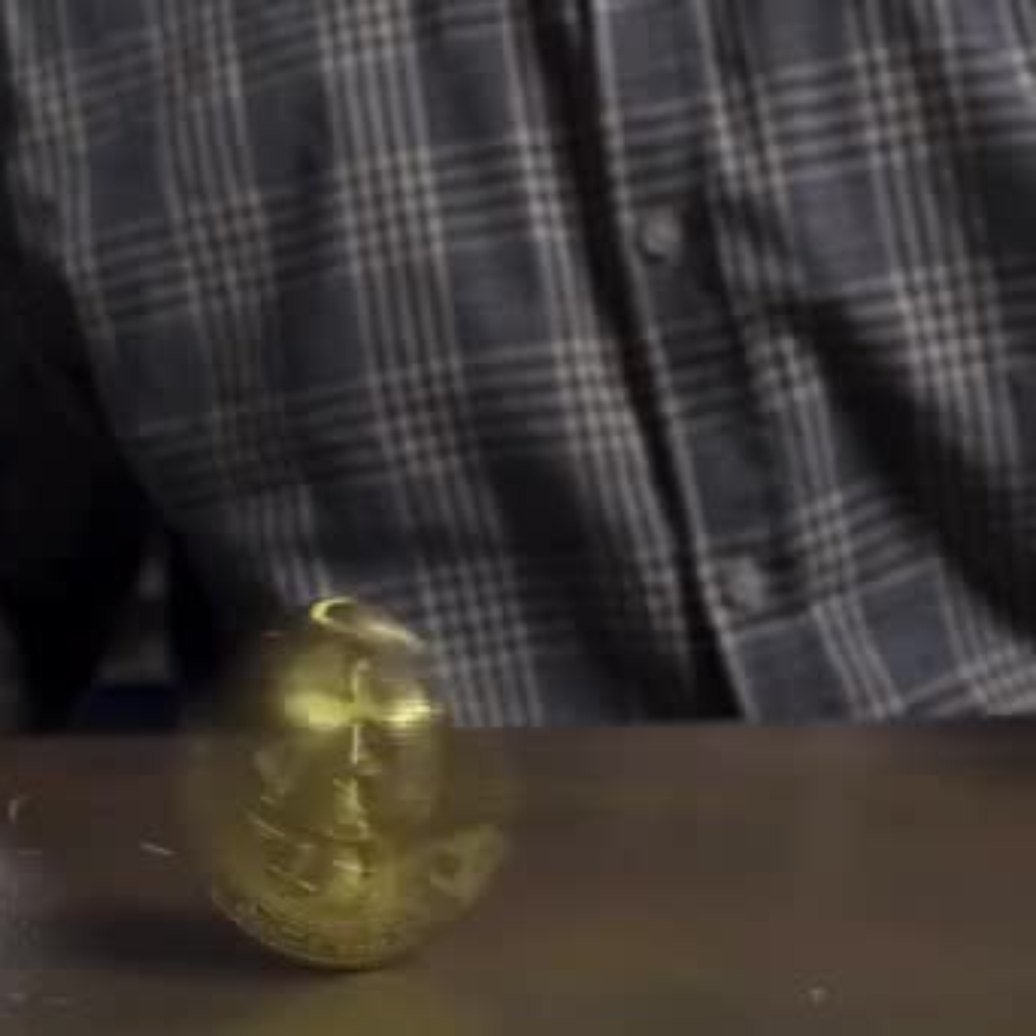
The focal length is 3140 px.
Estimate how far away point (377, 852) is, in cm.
34.4
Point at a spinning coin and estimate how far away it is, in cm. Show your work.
Location: (337, 795)
Edge pixels: (304, 616), (371, 964)
Size in the image = sqrt((371 - 304)**2 + (964 - 616)**2) = 354 px
Real size ~ 3.9 cm
Distance from the camera = focal length * real size / size in the image = 3140 * 3.9 / 354 = 34.6 cm
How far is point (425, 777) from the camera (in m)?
0.344
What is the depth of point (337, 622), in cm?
35.4
